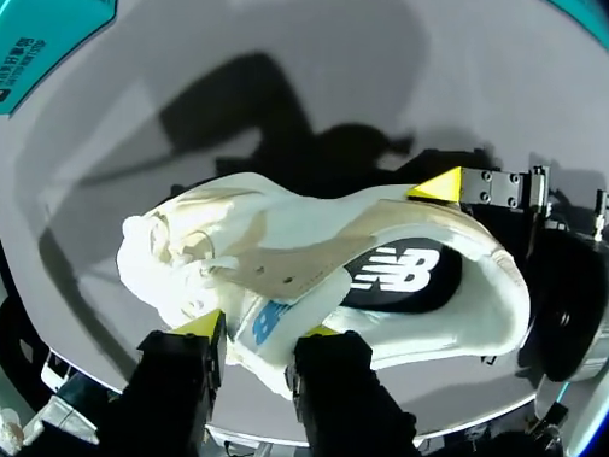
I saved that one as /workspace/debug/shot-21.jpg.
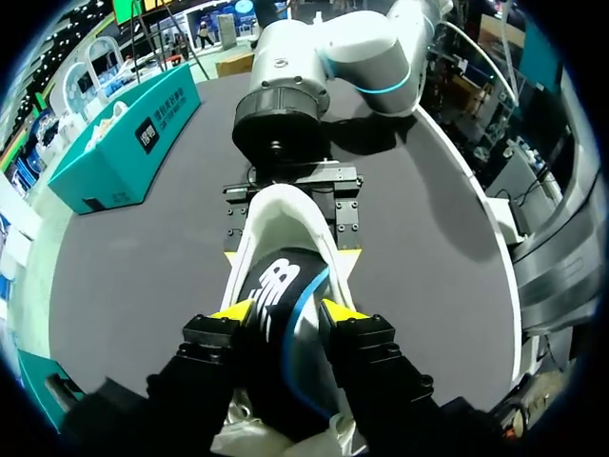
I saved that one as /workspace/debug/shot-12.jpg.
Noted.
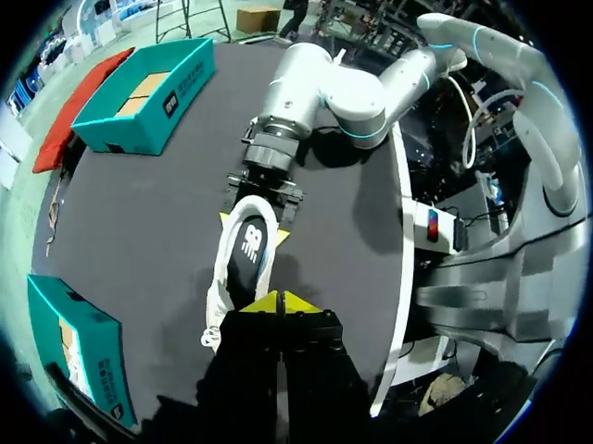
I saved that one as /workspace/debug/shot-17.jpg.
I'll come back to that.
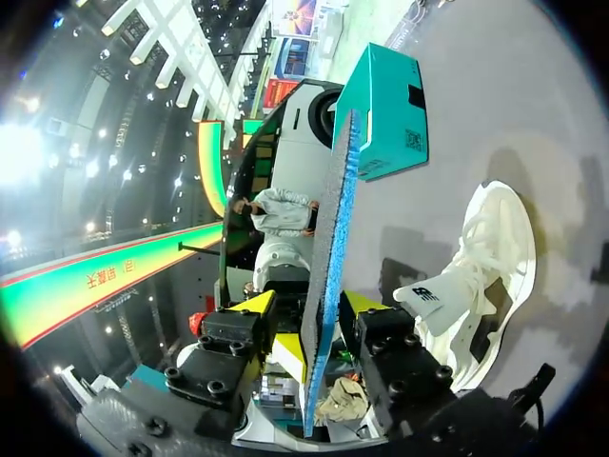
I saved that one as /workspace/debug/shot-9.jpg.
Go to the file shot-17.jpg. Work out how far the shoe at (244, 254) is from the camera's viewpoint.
31.3 centimetres.

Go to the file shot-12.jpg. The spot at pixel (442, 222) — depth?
23.9 centimetres.

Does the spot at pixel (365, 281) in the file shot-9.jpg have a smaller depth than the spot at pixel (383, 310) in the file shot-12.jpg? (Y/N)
N.

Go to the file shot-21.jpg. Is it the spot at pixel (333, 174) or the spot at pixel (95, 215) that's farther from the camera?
The spot at pixel (95, 215).

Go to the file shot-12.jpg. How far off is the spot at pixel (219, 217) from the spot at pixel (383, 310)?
22.8 centimetres.

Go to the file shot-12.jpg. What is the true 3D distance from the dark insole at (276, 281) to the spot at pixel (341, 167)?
10.9 centimetres.

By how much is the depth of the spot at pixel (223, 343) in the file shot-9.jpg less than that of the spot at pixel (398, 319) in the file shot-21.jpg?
8.8 centimetres.

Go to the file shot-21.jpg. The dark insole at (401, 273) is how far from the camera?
15.5 centimetres.

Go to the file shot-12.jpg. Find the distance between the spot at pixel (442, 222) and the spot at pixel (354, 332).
25.2 centimetres.

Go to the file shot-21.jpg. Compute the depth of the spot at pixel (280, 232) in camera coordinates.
13.1 centimetres.

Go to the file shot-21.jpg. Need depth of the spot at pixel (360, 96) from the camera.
16.6 centimetres.

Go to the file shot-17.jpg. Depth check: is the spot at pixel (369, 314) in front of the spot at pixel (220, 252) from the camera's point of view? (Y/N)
N.

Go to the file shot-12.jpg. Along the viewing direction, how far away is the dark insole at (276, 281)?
12.0 centimetres.

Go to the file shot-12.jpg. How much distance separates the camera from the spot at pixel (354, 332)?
7.6 centimetres.

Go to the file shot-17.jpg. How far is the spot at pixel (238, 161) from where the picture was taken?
40.1 centimetres.

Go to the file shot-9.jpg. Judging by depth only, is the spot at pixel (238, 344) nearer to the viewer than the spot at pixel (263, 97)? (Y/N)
Y.

